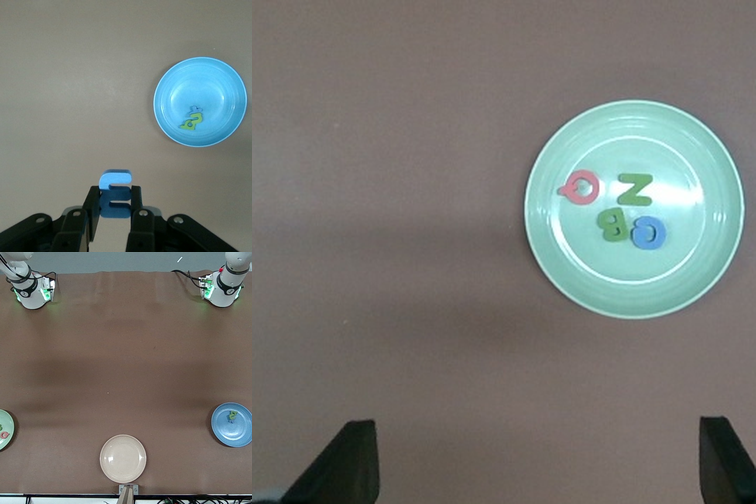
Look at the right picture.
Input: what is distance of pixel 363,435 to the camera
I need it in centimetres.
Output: Its depth is about 14.8 centimetres.
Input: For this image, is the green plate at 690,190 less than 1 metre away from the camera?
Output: yes
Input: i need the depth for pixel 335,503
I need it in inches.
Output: Pixel 335,503 sits about 5.2 inches away.
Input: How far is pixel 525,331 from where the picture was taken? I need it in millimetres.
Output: I'd estimate 528 millimetres.
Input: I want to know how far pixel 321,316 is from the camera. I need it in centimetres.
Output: Somewhere near 55.9 centimetres.
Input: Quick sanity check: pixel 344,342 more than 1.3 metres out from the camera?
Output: no
